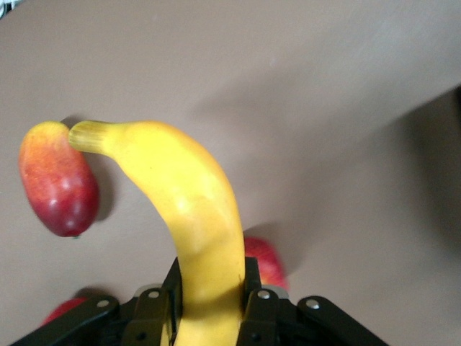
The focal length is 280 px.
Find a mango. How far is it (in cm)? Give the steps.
Position in the image: (58, 179)
Opposite edges: (30, 129), (84, 230)
Span in pixels = sqrt((84 - 30)^2 + (230 - 129)^2) = 115 px
Physical span ≈ 11.4 cm
Distance = focal length * physical span / span in pixels = 280 * 11.4 / 115 = 27.8 cm
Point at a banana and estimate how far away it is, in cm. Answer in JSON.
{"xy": [184, 216], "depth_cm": 12.8}
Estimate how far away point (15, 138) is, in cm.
31.9
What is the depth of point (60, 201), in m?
0.273
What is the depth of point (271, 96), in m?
0.287
